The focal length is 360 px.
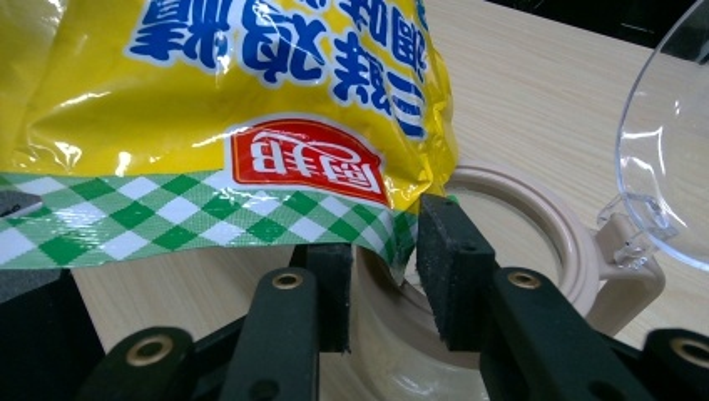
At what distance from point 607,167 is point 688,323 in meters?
0.129

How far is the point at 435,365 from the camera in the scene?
97mm

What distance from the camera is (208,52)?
0.105 m

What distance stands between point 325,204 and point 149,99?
4.7cm

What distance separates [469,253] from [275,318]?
0.130 feet

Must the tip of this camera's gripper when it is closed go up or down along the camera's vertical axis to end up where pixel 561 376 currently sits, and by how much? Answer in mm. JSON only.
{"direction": "down", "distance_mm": 18}

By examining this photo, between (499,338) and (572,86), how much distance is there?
0.390 meters

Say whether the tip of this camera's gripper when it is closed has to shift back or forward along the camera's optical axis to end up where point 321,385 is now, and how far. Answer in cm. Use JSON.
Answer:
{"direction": "forward", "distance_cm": 6.4}

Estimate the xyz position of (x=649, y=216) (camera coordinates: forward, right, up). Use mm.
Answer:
(110, 90, -5)

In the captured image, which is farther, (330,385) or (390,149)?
(330,385)

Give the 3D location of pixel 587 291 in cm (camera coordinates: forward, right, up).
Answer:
(11.0, 7.1, -2.8)

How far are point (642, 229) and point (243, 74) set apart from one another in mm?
127

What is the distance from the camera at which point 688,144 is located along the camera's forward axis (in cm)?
11.3

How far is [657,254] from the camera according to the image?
229mm

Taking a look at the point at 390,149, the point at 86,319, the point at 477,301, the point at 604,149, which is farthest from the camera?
the point at 604,149

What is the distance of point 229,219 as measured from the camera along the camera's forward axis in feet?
0.250

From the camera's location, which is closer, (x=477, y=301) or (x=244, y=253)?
(x=477, y=301)

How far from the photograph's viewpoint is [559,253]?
4.93 inches

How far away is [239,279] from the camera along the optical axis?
0.720 feet

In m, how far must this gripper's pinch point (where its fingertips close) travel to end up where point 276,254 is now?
0.135

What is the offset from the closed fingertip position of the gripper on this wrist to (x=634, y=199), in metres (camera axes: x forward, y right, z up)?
(0.001, 0.079, 0.007)

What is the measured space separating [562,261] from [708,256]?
0.036 m

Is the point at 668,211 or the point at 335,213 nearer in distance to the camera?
the point at 335,213

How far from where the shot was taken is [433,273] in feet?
0.278

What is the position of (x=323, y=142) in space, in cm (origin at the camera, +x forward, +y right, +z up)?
(9.3, -0.8, 1.5)

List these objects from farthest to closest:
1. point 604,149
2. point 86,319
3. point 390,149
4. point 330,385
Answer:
point 604,149 > point 86,319 > point 330,385 > point 390,149

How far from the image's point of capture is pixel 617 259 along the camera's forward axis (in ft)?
0.383
